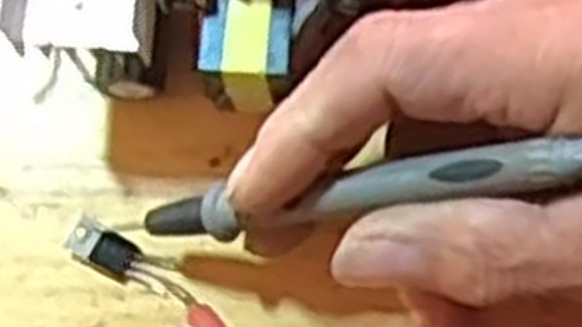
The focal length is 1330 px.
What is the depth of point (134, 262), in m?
0.336
